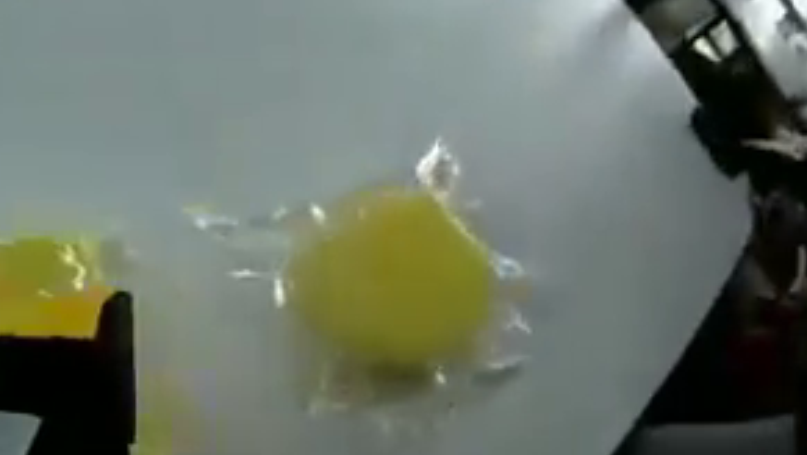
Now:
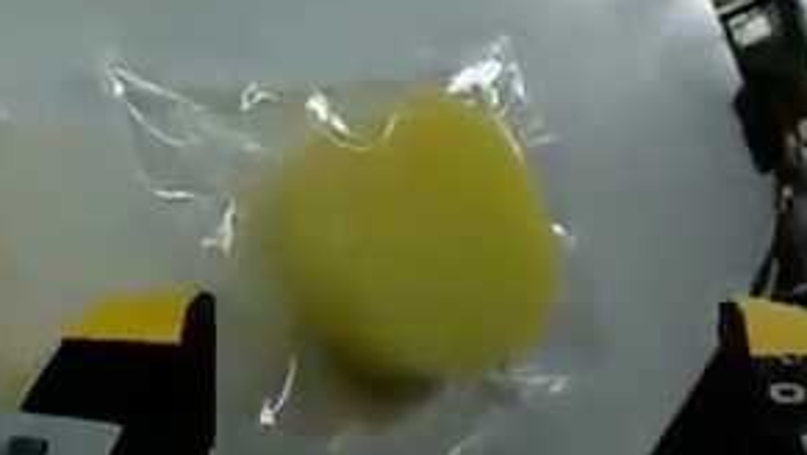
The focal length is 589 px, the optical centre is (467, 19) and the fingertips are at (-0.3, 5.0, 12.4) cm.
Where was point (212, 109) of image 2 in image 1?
[256, 225]
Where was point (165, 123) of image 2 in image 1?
[233, 238]
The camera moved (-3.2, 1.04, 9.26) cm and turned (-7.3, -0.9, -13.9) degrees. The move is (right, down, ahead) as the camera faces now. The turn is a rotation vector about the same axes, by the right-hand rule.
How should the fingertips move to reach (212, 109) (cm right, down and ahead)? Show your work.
In image 1: (256, 225)
Lens distortion: too large to triangulate
Depth ≈ 14.5 cm
Right of the camera ≈ -6.8 cm
Down from the camera ≈ 2.4 cm
From the fingertips = (right, down, depth) - fingertips = (-6.8, 2.4, 14.5) - (-0.3, 5.0, 12.4) = (-6.5, -2.6, 2.1) cm
Between the fingers? no
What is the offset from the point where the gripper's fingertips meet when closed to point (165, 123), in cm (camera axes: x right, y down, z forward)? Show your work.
In image 1: (233, 238)
Lens distortion: too large to triangulate
Depth ≈ 13.3 cm
Right of the camera ≈ -7.6 cm
Down from the camera ≈ 2.6 cm
From the fingertips = (right, down, depth) - fingertips = (-7.6, 2.6, 13.3) - (-0.3, 5.0, 12.4) = (-7.3, -2.4, 0.9) cm
Between the fingers? no
